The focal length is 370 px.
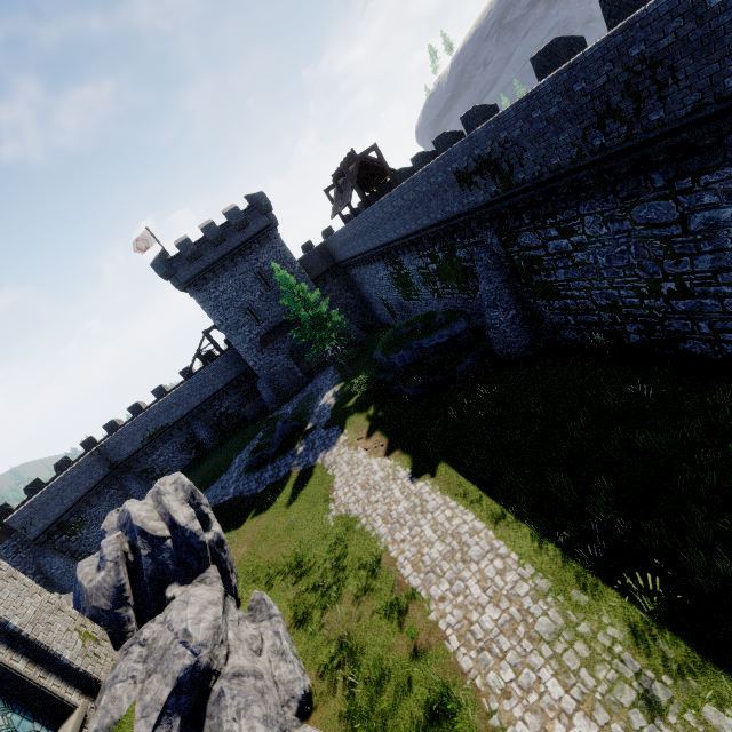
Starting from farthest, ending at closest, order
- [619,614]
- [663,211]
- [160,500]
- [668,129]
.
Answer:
[160,500] → [663,211] → [668,129] → [619,614]

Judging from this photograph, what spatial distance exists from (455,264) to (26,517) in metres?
39.4

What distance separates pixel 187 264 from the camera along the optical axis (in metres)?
32.4

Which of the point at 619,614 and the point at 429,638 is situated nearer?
the point at 619,614

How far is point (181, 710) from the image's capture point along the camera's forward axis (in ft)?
27.3

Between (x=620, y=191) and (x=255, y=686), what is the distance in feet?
54.9

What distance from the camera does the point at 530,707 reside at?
770cm

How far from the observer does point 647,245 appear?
37.4ft

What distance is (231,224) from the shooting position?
108 ft

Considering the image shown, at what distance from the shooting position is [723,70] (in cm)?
738

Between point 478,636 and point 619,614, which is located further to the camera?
point 478,636

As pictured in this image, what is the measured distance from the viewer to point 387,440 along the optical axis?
64.7 ft

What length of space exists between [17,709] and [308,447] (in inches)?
666

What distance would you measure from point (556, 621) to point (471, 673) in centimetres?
237

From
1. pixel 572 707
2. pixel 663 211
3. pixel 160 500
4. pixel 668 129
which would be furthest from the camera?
pixel 160 500

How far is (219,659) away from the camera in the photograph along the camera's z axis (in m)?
9.38

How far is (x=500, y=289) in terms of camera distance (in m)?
18.0

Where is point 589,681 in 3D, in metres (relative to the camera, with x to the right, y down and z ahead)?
(4.59, 6.46, 7.51)

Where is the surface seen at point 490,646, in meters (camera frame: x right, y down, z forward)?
(3.05, 6.91, 9.01)

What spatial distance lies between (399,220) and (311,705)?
21.9 m

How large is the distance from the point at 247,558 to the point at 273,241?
2760 centimetres

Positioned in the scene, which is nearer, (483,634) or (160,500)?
(483,634)

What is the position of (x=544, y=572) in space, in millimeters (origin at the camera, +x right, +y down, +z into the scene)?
(4734, 5460, 9680)
